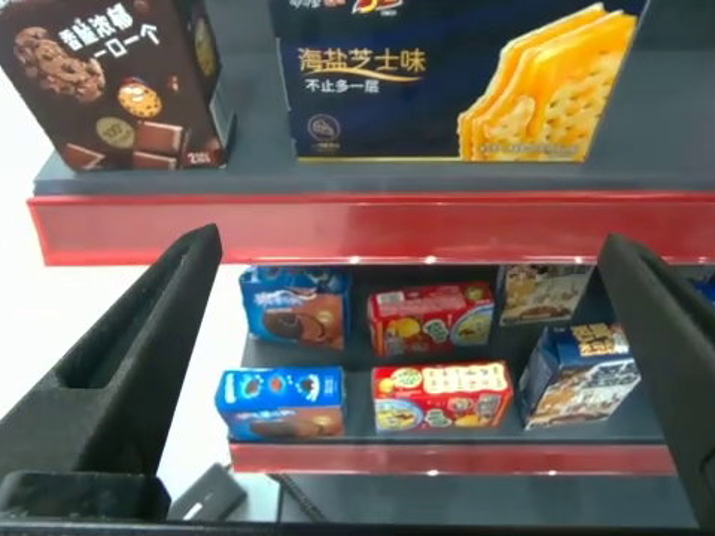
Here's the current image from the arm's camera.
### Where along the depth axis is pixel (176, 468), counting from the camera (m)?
0.976 m

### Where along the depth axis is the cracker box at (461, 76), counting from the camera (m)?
0.221 m

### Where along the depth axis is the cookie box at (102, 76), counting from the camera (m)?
0.220 m

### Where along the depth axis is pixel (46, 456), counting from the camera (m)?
0.069 m

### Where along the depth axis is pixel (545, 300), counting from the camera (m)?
0.592 m

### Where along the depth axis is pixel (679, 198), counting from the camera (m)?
0.240 m

